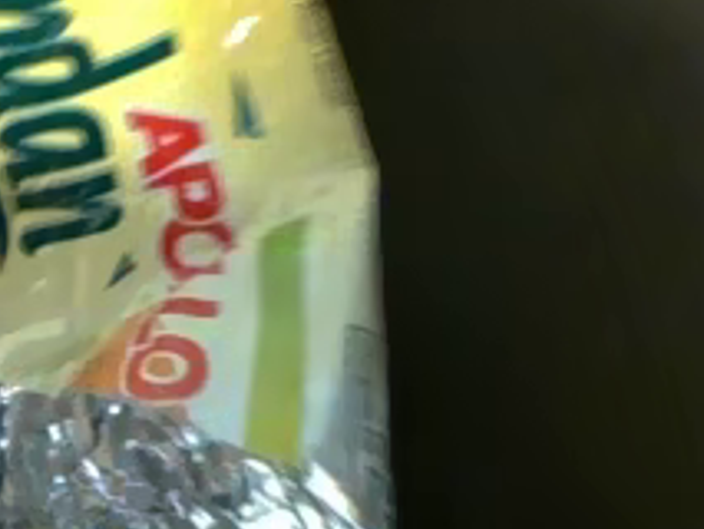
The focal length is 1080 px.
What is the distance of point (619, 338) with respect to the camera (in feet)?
0.35

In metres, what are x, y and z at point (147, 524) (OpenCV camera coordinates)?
(-0.015, 0.019, 0.081)

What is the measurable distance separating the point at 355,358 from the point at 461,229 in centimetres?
2.9

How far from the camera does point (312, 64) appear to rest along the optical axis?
9.0cm

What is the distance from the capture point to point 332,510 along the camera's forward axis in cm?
8.2

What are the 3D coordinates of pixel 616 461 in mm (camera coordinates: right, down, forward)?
(26, 19, 107)

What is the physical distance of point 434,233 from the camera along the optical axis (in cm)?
11.1

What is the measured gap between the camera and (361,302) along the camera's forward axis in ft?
0.29

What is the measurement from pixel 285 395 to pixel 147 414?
0.035 feet

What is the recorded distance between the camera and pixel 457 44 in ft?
0.37

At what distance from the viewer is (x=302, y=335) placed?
85mm

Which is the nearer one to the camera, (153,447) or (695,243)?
(153,447)

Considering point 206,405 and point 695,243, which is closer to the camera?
point 206,405

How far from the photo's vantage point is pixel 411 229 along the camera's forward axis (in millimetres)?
111

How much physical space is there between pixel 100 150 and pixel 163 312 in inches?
0.57

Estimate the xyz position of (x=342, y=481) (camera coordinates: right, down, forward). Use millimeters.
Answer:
(-1, 16, 83)

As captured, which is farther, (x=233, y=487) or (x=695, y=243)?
(x=695, y=243)

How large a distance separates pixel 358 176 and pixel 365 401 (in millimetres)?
18

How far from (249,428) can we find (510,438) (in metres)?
0.04

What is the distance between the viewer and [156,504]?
0.267 ft
